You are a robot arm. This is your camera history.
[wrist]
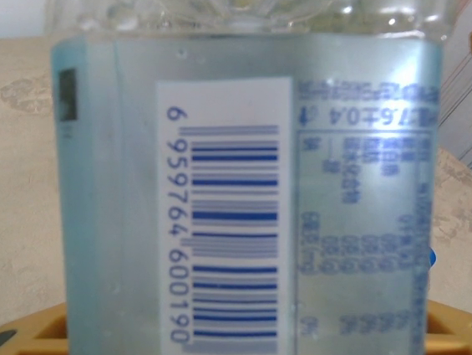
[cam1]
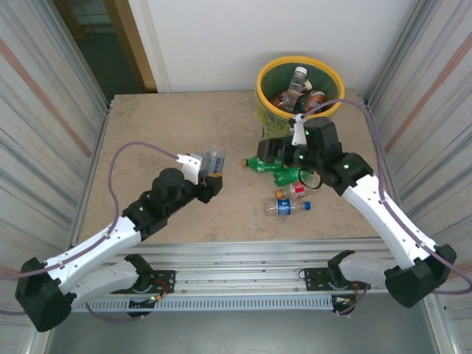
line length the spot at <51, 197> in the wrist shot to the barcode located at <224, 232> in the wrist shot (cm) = 35.4
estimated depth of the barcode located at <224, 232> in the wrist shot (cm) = 5.1
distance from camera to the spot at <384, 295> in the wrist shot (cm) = 5.1
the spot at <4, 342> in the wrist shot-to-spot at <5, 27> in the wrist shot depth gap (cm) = 45.2
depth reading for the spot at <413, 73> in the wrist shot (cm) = 4.8
